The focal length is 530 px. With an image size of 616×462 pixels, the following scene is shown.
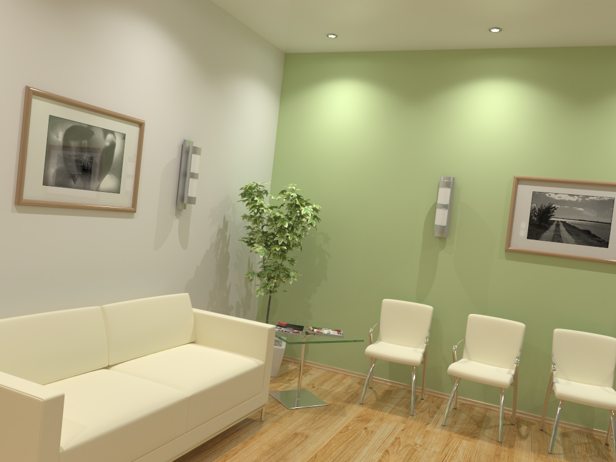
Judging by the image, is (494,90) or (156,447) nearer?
(156,447)

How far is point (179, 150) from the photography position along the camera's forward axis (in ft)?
14.6

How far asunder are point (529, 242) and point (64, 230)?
3.85m

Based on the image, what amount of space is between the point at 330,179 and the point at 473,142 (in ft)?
4.86

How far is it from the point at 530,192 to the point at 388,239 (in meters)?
1.39

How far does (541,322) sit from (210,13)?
399 centimetres

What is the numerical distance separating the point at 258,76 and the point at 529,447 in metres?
4.16

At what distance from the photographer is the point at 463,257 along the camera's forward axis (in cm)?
508

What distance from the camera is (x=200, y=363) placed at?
144 inches

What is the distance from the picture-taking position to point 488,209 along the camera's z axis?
4994 millimetres

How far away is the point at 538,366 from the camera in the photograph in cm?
480

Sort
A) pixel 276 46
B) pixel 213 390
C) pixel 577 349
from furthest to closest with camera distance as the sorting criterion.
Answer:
pixel 276 46 > pixel 577 349 > pixel 213 390

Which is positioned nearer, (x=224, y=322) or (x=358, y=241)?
(x=224, y=322)

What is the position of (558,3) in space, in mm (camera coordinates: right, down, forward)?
(1835, -1663, 3906)

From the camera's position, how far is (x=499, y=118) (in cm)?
497

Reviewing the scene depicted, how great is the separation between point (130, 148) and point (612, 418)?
4.14 meters

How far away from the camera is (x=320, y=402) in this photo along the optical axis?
4606 mm

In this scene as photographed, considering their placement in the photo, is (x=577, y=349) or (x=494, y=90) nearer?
(x=577, y=349)

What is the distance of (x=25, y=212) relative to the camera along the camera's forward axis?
3.20m

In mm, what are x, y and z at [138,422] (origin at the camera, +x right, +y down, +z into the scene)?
(-875, 987, 2747)

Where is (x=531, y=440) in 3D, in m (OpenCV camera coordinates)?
(1.81, 1.69, 4.31)

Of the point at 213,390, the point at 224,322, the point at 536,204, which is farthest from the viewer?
the point at 536,204

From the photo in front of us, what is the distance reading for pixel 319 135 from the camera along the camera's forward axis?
18.7 ft
